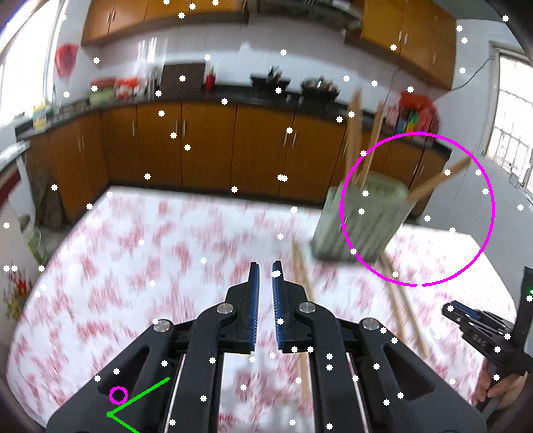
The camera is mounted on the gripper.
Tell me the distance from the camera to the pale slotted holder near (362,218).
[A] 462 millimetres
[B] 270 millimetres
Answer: B
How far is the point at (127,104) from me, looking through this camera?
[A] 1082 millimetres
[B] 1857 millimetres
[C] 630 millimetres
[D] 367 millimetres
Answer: A
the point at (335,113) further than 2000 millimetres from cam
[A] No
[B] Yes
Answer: A
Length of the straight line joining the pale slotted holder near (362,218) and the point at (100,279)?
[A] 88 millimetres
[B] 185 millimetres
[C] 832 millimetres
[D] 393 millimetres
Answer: D
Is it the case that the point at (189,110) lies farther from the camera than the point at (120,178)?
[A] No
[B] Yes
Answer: A
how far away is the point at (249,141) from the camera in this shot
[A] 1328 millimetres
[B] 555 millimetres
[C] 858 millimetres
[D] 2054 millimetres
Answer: A
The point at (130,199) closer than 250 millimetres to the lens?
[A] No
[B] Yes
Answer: A
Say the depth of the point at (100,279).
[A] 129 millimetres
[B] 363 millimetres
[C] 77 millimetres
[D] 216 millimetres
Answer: D
